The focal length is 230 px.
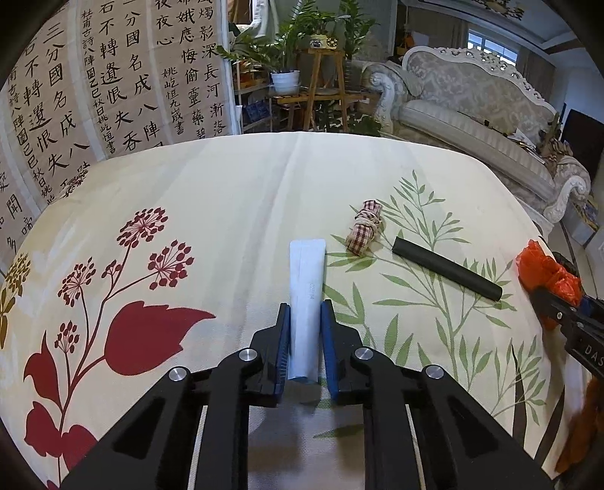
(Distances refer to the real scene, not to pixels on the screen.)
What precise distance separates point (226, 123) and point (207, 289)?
106.4 cm

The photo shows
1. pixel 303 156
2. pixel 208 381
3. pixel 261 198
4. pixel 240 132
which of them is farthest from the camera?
pixel 240 132

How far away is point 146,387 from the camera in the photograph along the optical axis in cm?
9.2

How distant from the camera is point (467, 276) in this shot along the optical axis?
0.448 feet

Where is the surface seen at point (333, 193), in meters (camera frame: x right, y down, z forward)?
(0.025, -0.055, 0.204)

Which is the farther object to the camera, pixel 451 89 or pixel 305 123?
pixel 451 89

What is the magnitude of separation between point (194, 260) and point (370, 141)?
0.895ft

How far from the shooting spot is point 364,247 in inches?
5.97

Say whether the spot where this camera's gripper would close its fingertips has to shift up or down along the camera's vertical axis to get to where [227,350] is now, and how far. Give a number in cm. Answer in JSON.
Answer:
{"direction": "down", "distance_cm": 1.8}

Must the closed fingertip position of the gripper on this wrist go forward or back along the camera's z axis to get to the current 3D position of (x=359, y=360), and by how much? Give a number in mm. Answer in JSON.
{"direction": "back", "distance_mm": 58}

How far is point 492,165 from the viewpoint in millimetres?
1068

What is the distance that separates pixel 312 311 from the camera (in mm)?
117

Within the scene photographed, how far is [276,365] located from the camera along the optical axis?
2.96 inches

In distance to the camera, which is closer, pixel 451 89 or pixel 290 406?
pixel 290 406

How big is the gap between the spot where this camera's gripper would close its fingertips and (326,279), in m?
0.03

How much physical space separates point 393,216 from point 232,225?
13.3 centimetres

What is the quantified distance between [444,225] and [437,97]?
2.10 meters

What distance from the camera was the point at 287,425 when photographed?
0.290 ft

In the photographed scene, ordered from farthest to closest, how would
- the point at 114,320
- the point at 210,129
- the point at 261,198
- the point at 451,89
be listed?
1. the point at 451,89
2. the point at 210,129
3. the point at 261,198
4. the point at 114,320

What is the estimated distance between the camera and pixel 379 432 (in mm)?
44

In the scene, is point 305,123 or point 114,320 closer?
point 114,320

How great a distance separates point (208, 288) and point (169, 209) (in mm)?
107

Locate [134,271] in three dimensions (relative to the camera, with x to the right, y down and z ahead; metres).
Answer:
(-0.132, 0.014, 0.144)

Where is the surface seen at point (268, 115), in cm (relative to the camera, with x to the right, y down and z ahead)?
(-24.5, -91.7, 132.8)

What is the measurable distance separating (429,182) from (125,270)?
0.31 meters

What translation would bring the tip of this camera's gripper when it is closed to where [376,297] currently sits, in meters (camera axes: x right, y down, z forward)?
(0.044, -0.008, 0.005)

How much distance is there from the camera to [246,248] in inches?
6.31
